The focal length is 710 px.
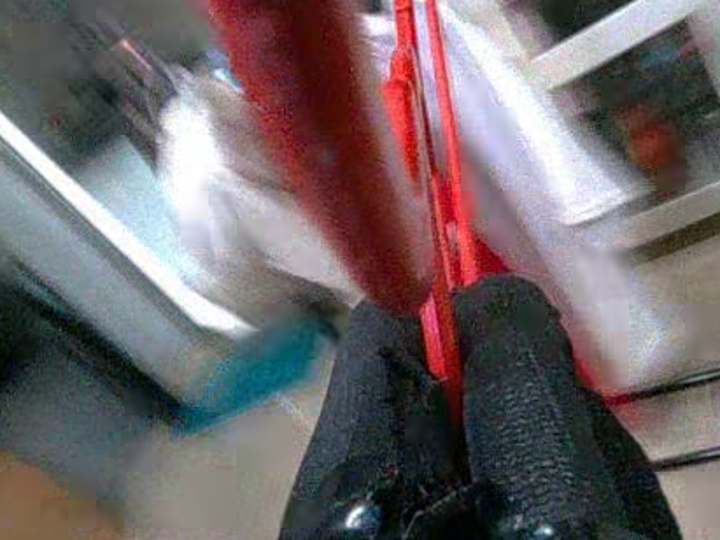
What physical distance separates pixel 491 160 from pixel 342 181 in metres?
0.639

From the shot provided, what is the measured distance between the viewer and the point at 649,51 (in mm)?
1068

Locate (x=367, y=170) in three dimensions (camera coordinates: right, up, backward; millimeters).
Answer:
(1, 10, -69)

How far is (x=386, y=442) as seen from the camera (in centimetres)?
6.3

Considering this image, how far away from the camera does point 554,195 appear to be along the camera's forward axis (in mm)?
771

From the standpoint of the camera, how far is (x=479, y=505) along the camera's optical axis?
0.199ft

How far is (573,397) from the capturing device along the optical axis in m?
0.066

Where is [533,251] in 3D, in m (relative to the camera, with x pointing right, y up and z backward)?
(0.186, 0.019, -0.749)

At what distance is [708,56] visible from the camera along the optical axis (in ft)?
3.440

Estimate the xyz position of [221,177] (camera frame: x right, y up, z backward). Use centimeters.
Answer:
(-15.3, 10.2, -80.2)

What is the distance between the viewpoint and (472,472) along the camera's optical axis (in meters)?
0.063

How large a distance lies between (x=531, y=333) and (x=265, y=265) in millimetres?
741

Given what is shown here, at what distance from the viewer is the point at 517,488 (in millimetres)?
59

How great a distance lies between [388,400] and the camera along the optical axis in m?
0.066

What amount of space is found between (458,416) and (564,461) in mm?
13
